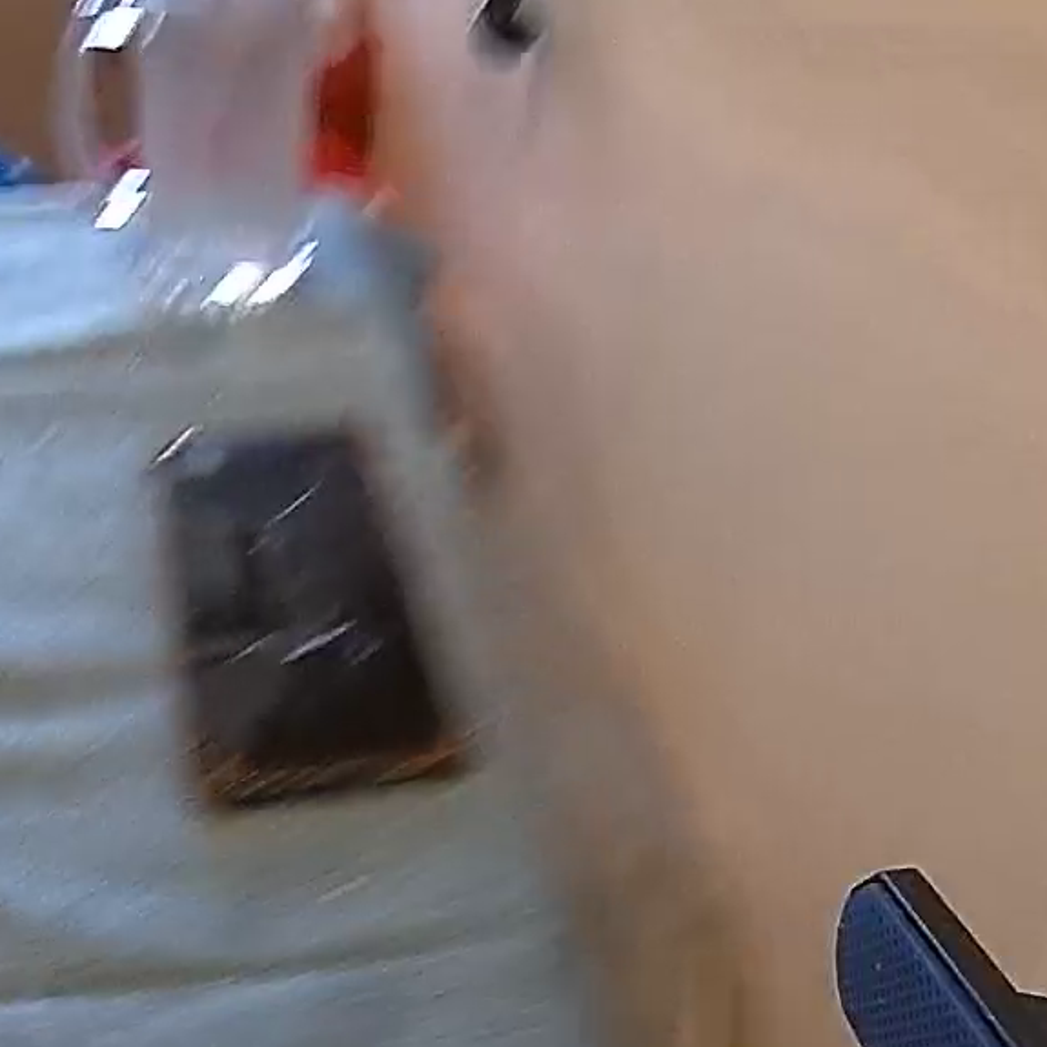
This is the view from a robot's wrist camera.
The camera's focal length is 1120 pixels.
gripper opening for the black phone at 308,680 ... 66 mm
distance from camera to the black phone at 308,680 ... 306 mm
